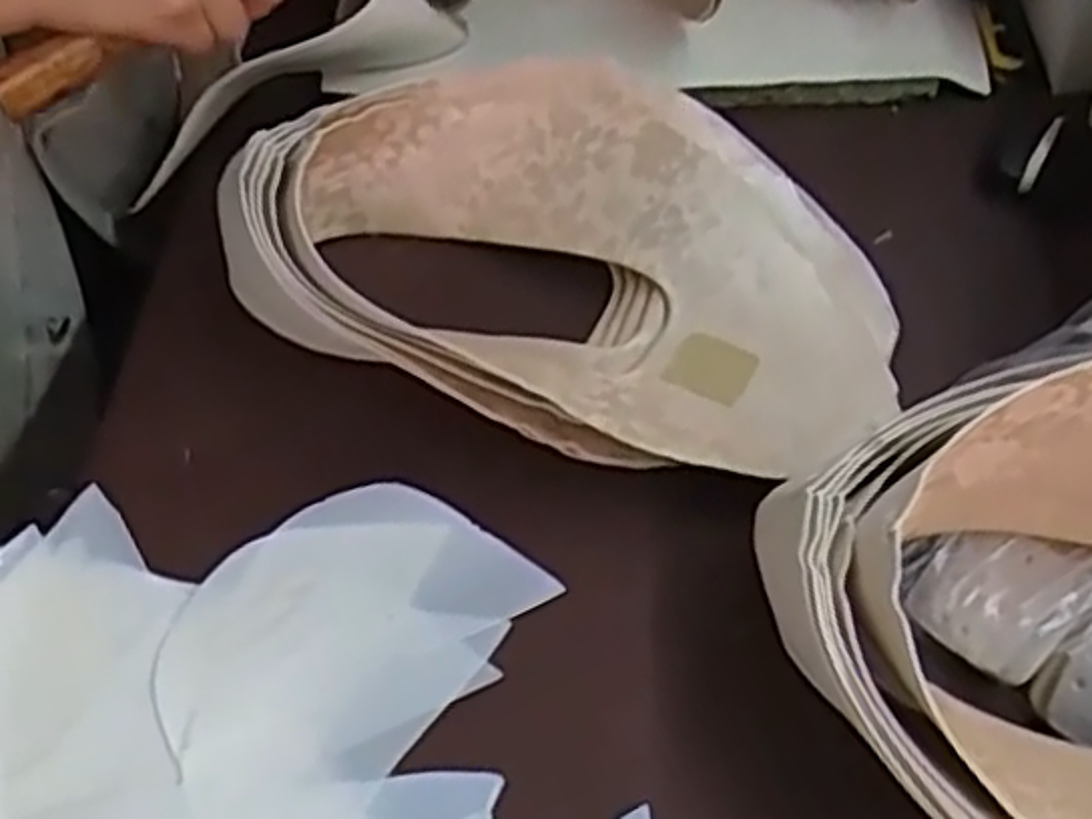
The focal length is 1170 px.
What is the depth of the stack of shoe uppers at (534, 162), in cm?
45.6
